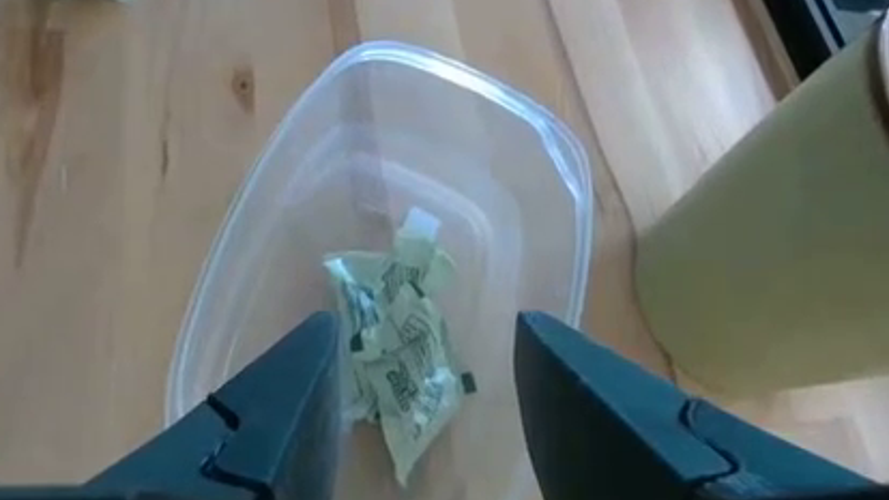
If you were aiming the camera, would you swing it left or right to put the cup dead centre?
right
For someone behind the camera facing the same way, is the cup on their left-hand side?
no
